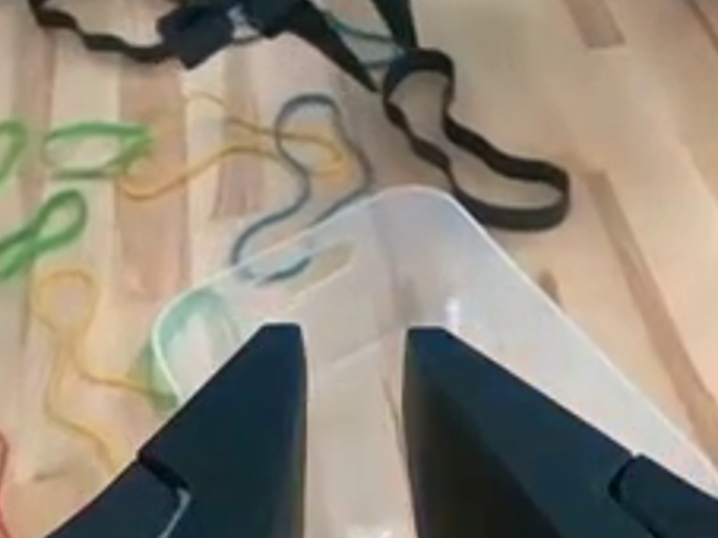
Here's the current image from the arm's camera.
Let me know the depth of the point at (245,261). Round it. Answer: Roughly 53 centimeters from the viewpoint.
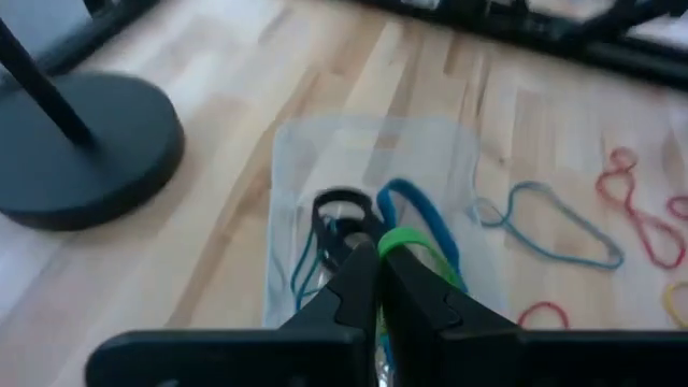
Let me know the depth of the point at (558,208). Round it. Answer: Roughly 31 centimeters from the viewpoint.
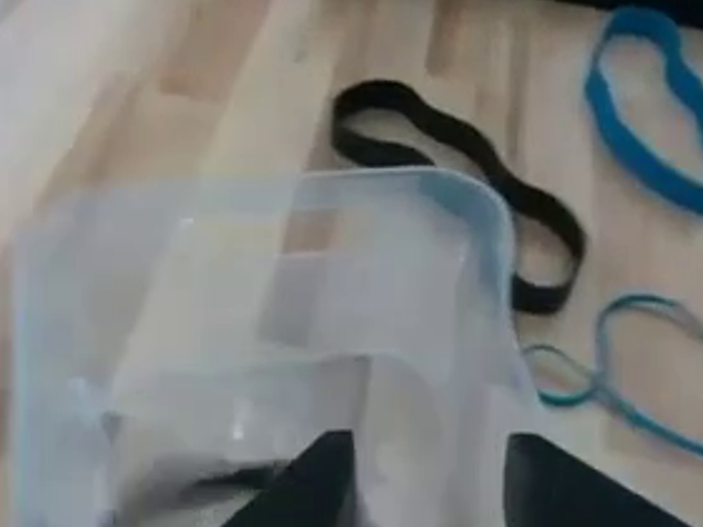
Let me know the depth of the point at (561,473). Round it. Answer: Roughly 9 centimeters from the viewpoint.
